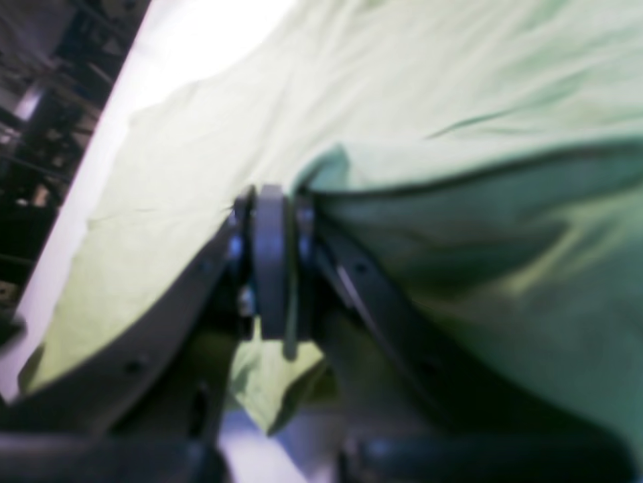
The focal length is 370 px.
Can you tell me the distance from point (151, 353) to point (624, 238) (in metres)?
0.127

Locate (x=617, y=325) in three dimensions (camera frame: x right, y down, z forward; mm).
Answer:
(84, 24, 114)

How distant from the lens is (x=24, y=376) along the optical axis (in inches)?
16.12

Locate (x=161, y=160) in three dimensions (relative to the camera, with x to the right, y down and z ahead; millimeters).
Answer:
(-181, -91, 397)

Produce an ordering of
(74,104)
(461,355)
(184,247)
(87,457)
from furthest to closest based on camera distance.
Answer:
(74,104) > (184,247) > (461,355) > (87,457)

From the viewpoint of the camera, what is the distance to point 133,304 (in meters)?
0.313

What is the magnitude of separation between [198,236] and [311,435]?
0.182 meters

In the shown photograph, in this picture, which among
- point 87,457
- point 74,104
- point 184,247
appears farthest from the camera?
point 74,104

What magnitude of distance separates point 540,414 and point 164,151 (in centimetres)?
42.5

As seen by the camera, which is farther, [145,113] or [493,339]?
[145,113]

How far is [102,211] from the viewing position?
45.5 centimetres

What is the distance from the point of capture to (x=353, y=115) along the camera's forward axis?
235 millimetres

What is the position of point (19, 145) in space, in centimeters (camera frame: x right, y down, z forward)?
(-65.4, -20.7, 72.7)

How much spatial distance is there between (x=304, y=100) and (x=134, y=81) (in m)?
0.478

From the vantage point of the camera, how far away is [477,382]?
5.8 centimetres

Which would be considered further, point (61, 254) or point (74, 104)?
point (74, 104)

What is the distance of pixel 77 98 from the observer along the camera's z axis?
2.790 feet

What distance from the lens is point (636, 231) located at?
0.367 ft

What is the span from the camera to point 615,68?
6.20 inches

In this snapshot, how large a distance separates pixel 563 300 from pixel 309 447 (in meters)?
0.120

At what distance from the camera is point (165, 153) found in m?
0.397

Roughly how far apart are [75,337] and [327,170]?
1.233 feet

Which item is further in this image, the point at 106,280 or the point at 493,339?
the point at 106,280
